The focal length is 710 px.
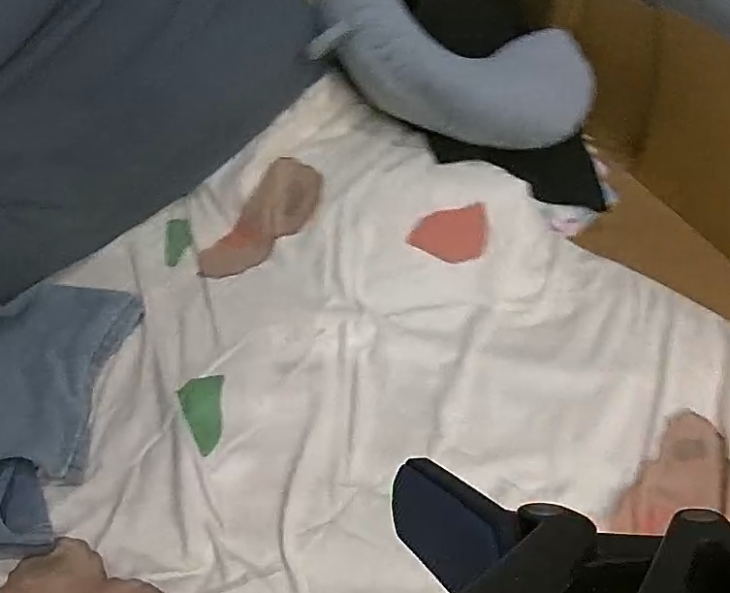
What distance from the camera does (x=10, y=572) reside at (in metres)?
0.476

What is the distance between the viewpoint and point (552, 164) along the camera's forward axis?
2.305 ft

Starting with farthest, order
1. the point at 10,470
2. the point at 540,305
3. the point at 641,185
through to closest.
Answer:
1. the point at 641,185
2. the point at 540,305
3. the point at 10,470

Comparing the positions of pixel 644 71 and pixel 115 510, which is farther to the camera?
pixel 644 71

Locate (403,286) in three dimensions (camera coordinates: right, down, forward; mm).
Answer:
(33, -9, 626)

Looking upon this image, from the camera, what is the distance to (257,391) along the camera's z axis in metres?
0.579

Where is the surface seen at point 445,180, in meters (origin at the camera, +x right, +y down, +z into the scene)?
(0.075, -0.104, 0.659)

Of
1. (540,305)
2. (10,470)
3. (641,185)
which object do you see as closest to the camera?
(10,470)

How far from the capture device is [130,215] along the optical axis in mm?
698

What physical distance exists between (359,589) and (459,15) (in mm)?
530

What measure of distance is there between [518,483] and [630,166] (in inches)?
16.08

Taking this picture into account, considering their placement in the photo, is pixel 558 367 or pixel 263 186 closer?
pixel 558 367

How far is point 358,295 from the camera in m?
0.627

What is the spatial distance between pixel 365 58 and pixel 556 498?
41.1 cm

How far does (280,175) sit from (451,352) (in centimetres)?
24.0

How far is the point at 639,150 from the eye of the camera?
0.746m

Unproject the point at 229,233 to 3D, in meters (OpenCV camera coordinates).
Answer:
(-0.128, -0.060, 0.686)

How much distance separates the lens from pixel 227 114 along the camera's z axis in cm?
67.2

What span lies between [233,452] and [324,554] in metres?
0.109

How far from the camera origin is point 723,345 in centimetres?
59.4

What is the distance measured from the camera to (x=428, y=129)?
685mm

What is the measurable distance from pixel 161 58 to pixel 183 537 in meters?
0.417

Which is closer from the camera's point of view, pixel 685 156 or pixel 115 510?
pixel 115 510
